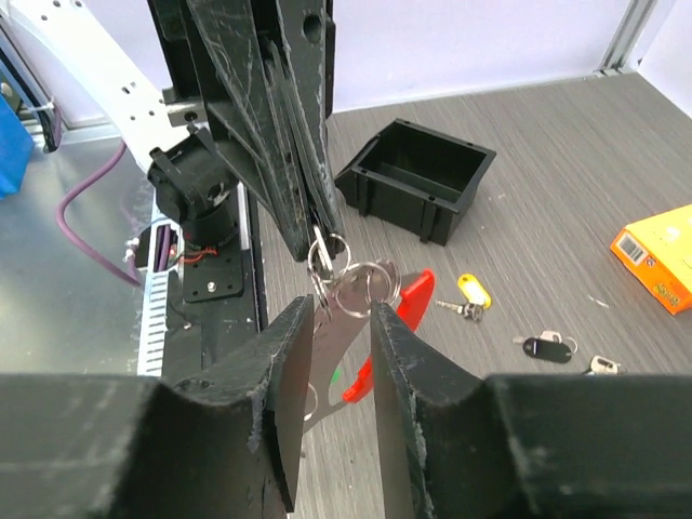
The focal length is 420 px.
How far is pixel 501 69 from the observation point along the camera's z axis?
78.1cm

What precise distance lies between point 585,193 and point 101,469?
0.66 m

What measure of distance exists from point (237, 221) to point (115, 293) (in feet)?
0.55

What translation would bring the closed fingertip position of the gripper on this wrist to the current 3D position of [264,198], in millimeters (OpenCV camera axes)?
(-33, -44, 32)

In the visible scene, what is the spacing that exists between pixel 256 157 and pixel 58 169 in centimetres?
62.3

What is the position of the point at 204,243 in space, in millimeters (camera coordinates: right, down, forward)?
(-173, -18, 512)

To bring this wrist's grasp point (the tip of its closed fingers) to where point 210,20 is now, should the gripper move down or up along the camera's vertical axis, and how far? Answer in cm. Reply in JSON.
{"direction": "up", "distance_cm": 9.6}

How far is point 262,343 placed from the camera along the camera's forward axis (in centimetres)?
10.1

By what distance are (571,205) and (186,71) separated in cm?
53.4

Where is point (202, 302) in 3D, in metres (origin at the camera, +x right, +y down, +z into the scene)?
(-0.167, 0.050, 0.488)

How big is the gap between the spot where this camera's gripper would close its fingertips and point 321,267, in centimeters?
2.0

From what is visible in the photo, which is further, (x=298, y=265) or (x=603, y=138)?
(x=603, y=138)

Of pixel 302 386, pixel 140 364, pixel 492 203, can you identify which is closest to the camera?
pixel 302 386

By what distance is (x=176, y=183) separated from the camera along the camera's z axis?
419mm

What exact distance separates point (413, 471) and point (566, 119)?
754 millimetres

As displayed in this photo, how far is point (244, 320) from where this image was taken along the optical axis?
1.557 ft

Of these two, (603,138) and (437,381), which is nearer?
(437,381)

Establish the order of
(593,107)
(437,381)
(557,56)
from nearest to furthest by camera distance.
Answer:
(437,381) < (593,107) < (557,56)

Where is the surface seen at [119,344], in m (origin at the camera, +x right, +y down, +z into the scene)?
(-0.249, 0.093, 0.460)

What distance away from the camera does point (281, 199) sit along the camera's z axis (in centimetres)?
15.5

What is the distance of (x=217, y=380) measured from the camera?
3.08 inches

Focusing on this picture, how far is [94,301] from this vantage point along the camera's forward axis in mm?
494

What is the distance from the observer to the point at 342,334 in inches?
7.25

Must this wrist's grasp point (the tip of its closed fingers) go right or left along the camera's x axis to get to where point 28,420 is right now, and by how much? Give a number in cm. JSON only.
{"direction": "left", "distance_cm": 2.2}

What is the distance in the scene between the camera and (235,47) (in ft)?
0.47

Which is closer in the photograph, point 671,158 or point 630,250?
point 630,250

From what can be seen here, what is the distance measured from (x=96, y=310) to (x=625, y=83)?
898 millimetres
